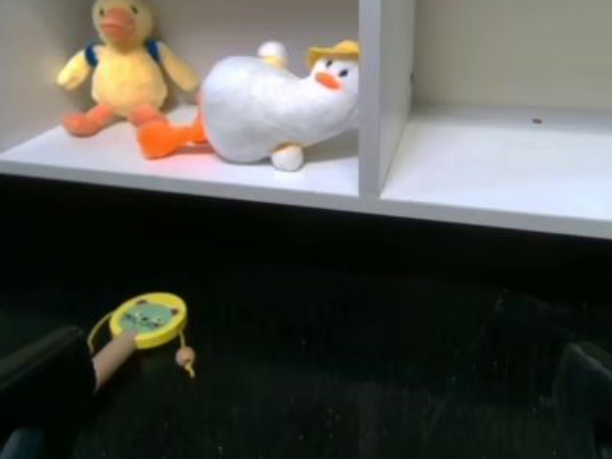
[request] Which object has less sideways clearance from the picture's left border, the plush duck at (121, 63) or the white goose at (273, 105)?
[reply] the plush duck
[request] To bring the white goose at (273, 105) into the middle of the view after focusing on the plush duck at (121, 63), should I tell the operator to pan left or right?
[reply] right
